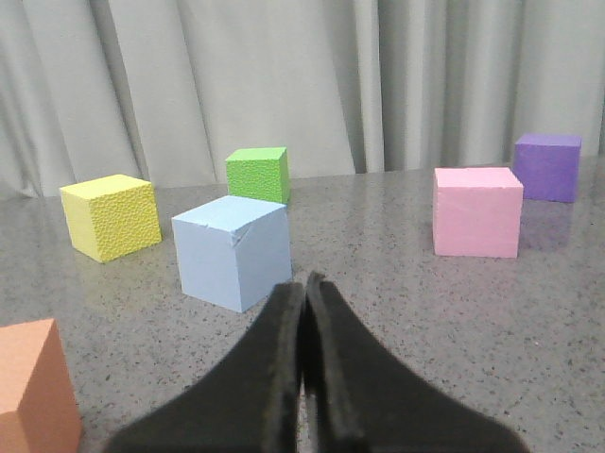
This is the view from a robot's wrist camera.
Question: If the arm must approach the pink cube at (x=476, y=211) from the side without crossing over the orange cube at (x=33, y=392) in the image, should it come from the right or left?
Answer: right

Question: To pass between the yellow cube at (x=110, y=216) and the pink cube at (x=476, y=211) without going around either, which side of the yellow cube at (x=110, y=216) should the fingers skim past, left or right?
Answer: right

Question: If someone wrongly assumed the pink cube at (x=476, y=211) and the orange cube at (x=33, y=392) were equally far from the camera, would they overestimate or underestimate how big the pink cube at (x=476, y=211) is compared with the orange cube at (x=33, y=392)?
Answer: underestimate

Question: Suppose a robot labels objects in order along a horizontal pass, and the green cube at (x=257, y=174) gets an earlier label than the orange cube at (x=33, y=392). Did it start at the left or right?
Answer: right

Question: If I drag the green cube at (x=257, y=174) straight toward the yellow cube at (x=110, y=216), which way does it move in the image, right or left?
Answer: left

